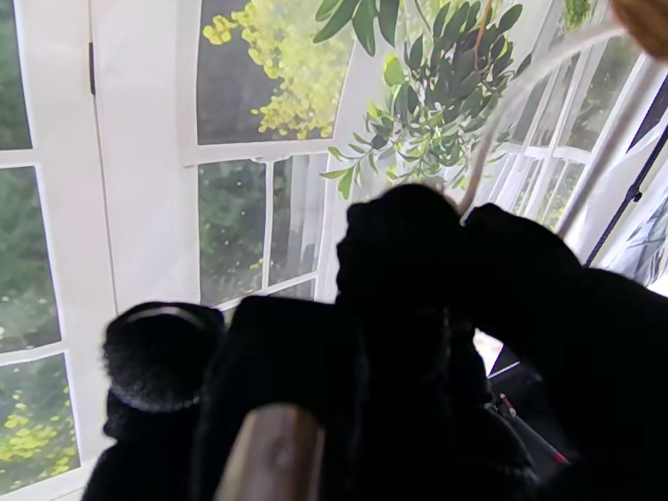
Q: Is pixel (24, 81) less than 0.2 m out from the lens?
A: no
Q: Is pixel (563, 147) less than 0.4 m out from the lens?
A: no
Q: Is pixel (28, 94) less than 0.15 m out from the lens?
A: no
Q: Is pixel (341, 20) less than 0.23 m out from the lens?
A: no
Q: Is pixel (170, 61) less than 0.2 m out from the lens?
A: no
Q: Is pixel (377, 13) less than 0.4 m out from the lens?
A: no
